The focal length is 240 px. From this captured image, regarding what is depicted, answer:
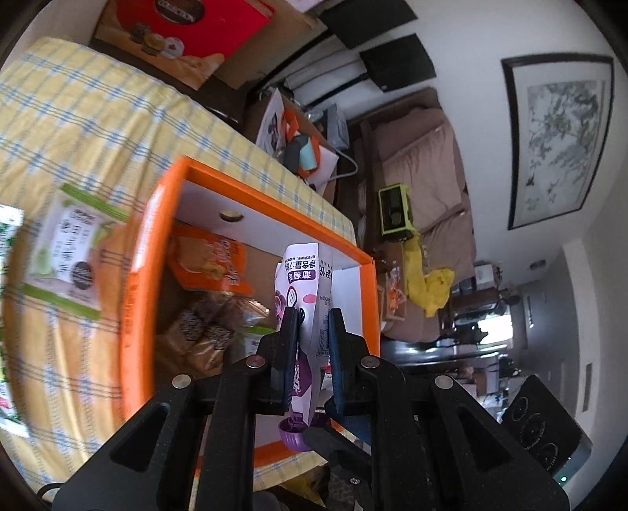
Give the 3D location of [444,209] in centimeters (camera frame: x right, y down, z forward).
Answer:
(66.1, -22.2, 107.2)

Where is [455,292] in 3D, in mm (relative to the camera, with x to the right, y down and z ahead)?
(1779, 471, 2618)

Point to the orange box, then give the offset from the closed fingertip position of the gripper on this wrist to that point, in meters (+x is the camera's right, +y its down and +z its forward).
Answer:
[137,275], offset (-0.084, -0.025, -0.035)

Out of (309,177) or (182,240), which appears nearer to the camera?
(182,240)

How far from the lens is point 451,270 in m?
1.578

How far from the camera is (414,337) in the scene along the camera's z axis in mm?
1337

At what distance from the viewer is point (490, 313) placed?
2.751 meters

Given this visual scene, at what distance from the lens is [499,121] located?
789 mm

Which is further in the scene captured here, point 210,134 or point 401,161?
point 401,161

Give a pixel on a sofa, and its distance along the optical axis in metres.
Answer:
(424,165), 0.803 metres

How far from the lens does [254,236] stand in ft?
0.678

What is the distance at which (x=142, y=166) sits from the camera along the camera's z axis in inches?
5.90

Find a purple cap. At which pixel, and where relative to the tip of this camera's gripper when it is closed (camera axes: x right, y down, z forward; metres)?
[294, 434], offset (-0.009, 0.055, -0.034)

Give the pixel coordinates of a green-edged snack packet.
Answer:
(70, 251)

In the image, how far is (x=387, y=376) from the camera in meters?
0.070

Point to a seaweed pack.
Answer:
(7, 236)

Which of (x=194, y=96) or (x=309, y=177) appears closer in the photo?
(x=194, y=96)

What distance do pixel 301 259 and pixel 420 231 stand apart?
1174 millimetres

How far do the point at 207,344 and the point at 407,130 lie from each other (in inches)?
37.90

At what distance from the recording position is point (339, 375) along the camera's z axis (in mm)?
76

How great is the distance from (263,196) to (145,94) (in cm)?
16.3

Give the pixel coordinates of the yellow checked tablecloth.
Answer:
[79,118]

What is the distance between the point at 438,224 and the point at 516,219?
1.051 metres
